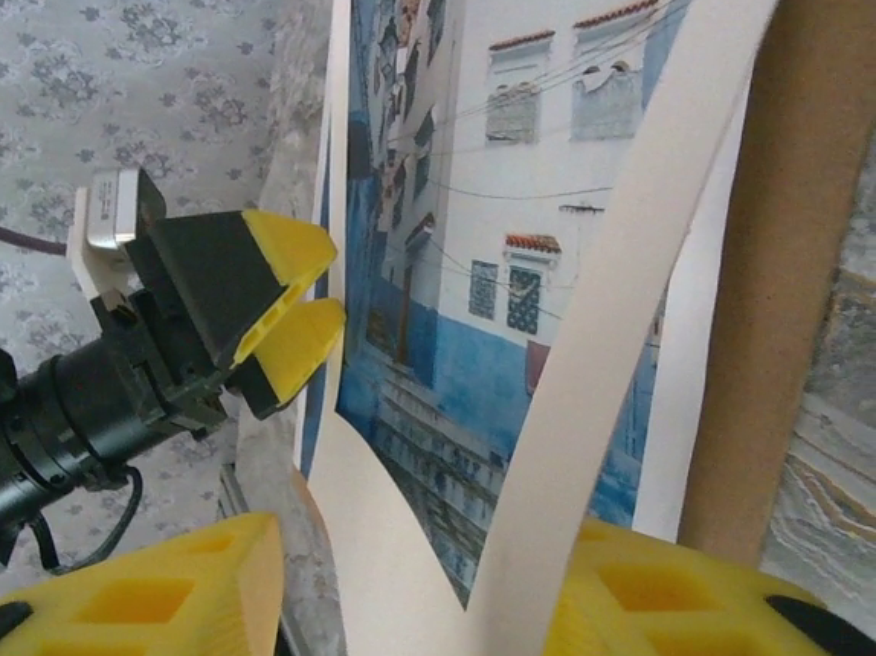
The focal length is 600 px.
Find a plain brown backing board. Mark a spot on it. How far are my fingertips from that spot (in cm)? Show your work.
Where the fingertips would meet: pixel (396, 536), depth ≈ 9.3 cm
Plain brown backing board: pixel (812, 87), depth ≈ 12.1 cm
Ahead = object depth - fingertip depth = 12.1 - 9.3 = 2.8 cm
Right of the fingertips ≈ 8.6 cm
Down from the fingertips ≈ -8.1 cm
Distance = sqrt(ahead^2 + right^2 + down^2) = sqrt(2.8^2 + 8.6^2 + (-8.1)^2) = 12.1 cm
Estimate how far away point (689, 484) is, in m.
0.143
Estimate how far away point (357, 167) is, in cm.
32.9
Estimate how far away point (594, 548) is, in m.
0.075
